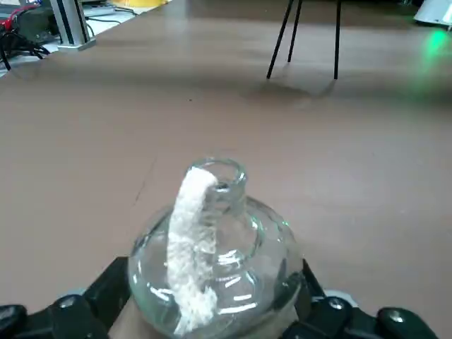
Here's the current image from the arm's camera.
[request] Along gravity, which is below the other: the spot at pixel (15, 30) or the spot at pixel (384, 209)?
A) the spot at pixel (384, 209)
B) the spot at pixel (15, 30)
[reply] A
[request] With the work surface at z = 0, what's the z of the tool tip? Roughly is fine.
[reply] 16 mm
